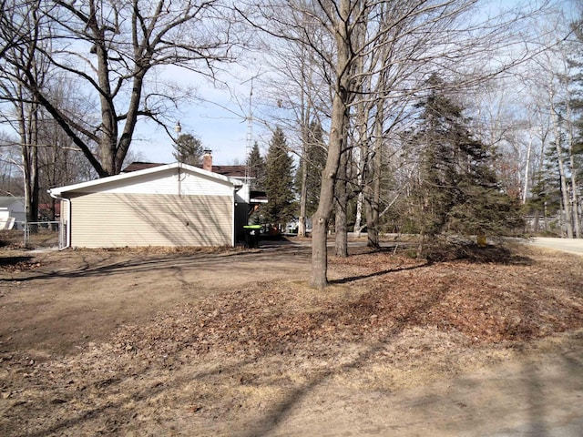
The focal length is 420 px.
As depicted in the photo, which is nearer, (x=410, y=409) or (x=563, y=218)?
(x=410, y=409)

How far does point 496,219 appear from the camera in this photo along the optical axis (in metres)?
13.3

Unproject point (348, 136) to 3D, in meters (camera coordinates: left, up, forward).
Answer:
(-1.56, 2.26, 11.43)

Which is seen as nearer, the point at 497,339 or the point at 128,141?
the point at 497,339

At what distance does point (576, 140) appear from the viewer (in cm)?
3275

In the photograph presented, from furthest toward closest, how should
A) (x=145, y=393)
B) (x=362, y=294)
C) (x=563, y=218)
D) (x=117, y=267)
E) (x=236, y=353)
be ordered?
(x=563, y=218) → (x=117, y=267) → (x=362, y=294) → (x=236, y=353) → (x=145, y=393)

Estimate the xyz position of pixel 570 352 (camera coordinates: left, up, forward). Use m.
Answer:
(-3.23, -1.55, 4.82)

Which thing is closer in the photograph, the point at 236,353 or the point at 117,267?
the point at 236,353

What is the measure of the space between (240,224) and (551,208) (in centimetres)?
3453

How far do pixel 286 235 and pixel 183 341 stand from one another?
28.8 m

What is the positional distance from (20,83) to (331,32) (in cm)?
1210

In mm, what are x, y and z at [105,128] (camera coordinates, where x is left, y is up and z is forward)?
(8424, 4057, 18859)

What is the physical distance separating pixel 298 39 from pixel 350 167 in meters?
8.38

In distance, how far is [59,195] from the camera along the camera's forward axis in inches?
662

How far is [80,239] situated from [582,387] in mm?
17298

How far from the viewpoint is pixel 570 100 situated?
105 ft

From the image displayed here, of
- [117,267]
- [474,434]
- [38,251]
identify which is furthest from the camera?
[38,251]

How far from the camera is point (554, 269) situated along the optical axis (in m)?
12.8

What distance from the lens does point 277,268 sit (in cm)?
1135

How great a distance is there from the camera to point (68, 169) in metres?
40.8

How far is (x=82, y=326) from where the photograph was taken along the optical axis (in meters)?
5.88

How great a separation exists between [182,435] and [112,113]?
1876 centimetres

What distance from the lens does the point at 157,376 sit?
4207mm
